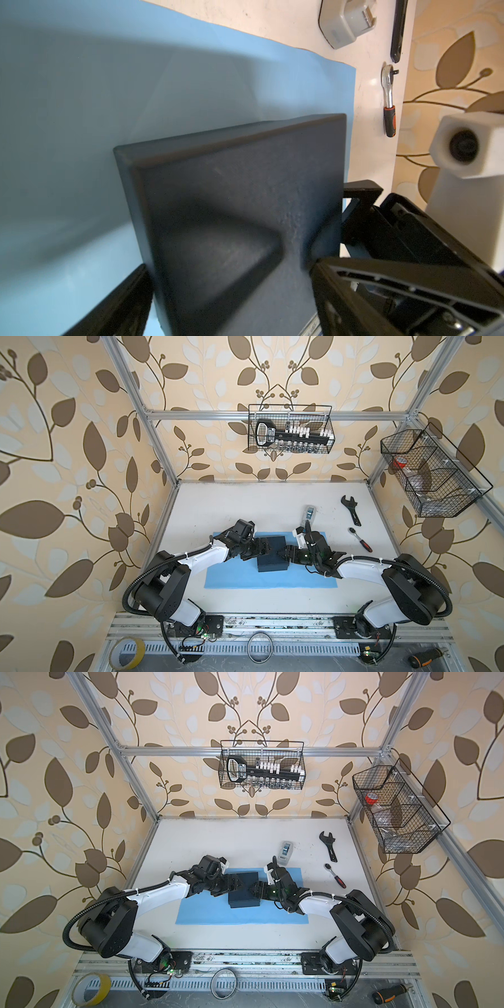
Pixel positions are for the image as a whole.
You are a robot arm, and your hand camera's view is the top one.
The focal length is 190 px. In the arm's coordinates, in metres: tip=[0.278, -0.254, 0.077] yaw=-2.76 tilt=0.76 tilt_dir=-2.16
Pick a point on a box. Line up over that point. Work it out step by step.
Box: pixel (243, 203)
Where the gripper would land: (233, 276)
Offset right in the image: about -0.003 m
Offset up in the image: about 0.037 m
Image right, in the arm's axes = (cos(yaw), sin(yaw)) = (cos(-2.76), sin(-2.76)) = (-0.928, -0.372)
Image up, in the arm's axes = (-sin(yaw), cos(yaw)) = (0.372, -0.928)
Move = offset right * image right + offset up * image up = -0.003 * (-0.928, -0.372) + 0.037 * (0.372, -0.928) = (0.017, -0.033) m
New position = tip + move = (0.278, -0.254) + (0.017, -0.033) = (0.295, -0.287) m
Length of the move = sqrt(0.017^2 + (-0.033)^2) = 0.037 m
Lined up before the move (within 0.02 m)? 0.037 >= 0.02, so no
